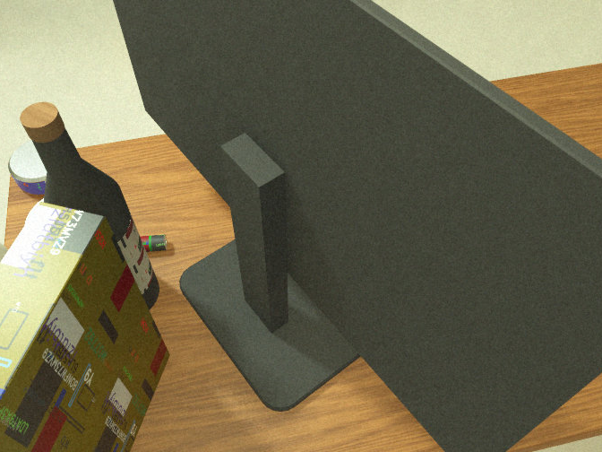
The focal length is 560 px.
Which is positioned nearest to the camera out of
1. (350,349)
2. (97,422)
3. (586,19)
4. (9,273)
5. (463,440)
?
(9,273)

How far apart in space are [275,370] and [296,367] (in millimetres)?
24

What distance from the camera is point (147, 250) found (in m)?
0.72

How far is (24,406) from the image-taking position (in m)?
0.38

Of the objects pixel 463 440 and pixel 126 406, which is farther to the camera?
pixel 126 406

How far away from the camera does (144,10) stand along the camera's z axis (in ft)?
1.72

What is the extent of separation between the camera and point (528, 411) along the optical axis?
0.34 metres

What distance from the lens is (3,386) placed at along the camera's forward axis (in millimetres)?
351

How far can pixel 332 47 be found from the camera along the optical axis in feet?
1.01

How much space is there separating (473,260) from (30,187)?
66.3cm

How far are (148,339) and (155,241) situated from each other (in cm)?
17.8

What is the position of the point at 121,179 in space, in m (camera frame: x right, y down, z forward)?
(-0.258, -0.066, 0.804)

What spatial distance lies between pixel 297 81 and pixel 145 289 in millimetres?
383

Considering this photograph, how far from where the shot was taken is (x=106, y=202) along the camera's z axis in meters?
0.53

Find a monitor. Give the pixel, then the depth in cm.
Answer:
(399, 216), 34.3 cm

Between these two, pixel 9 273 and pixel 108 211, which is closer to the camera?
pixel 9 273

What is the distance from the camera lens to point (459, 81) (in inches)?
9.64

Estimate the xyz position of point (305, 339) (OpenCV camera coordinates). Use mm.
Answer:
(5, 132, 655)
